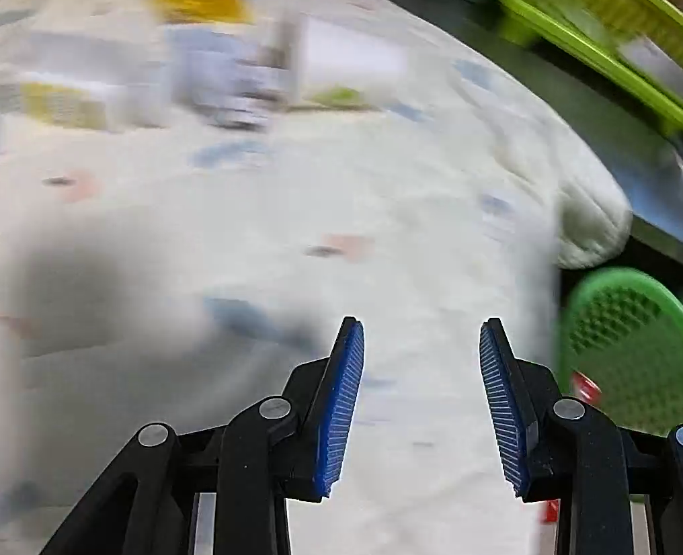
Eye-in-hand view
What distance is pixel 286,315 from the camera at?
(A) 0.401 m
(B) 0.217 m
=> B
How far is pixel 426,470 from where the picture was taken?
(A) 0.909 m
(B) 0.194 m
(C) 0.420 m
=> B
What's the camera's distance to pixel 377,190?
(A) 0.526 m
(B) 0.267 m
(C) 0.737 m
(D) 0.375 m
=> B
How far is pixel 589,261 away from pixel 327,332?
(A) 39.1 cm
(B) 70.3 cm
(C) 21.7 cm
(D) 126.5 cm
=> A
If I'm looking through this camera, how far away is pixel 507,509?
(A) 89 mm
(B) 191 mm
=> B
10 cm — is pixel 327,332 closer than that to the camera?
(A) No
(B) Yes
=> A
